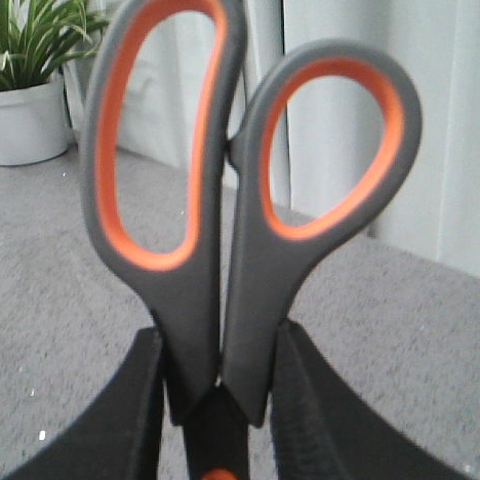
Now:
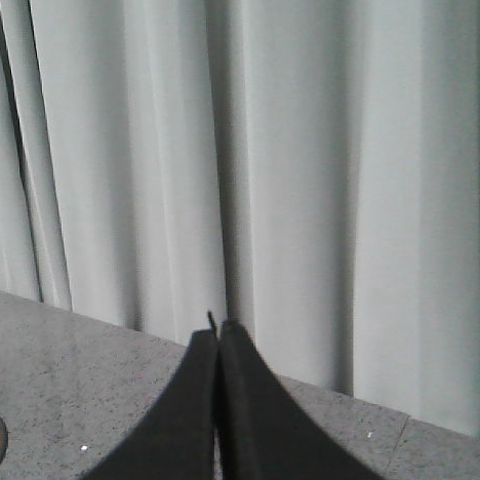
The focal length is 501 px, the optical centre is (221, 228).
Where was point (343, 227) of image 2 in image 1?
out of view
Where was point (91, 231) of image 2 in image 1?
[326, 110]
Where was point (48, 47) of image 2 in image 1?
out of view
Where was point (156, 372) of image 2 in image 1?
[411, 297]
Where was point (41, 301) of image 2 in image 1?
hidden
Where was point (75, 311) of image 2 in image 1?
[292, 209]
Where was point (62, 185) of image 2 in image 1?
[293, 49]
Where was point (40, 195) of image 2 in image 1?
[263, 64]
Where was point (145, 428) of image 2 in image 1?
on the gripper
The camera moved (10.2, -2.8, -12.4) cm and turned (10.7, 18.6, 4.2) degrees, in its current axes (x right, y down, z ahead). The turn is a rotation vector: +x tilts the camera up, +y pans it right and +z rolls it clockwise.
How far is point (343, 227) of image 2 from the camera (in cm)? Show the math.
Match in image 1: out of view, so can't triangulate
Estimated depth ≈ 52.3 cm
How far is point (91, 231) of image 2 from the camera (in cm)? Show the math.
Match in image 1: (326, 110)
Lens distortion: small
Corrected for the turn = (326, 110) rotated by (-10.7, -18.6, -4.2) degrees = (155, 206)
Parallax in x = 155 - 91 = 64 px
Pixels from centre = 155 - 221 = -66 px
Depth = (focal length × move right - pixels from centre × move ahead) / parallax = (501 × 10.2 - (-66) × (-12.4)) / 64 = (5110.2 - 818.4) / 64 = 4291.8 / 64 = 67.1 cm
